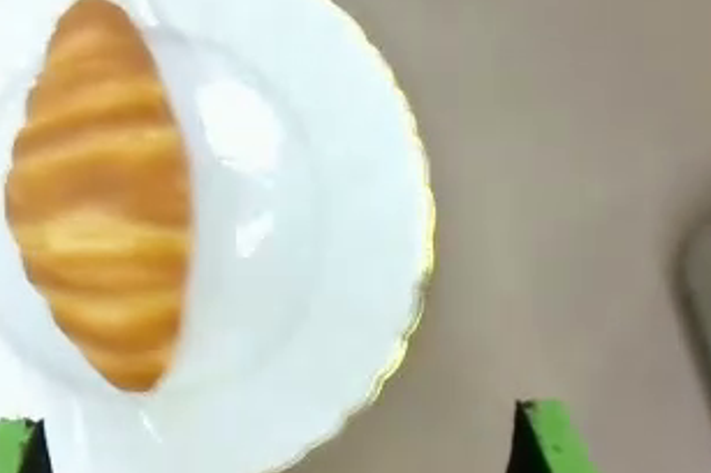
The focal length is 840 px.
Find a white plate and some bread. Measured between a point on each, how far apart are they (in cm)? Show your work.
White plate: pixel (311, 265), depth ≈ 32.0 cm
Bread: pixel (100, 165), depth ≈ 28.5 cm
Difference across the image ≈ 8.4 cm
Depth difference = 32.0 - 28.5 = 3.5 cm
Straight-line distance = √(difference across the image² + depth difference²) = √(8.4² + 3.5²) = 9.1 cm
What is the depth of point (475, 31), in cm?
32.2
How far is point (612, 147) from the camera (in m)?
0.320
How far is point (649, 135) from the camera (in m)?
0.319
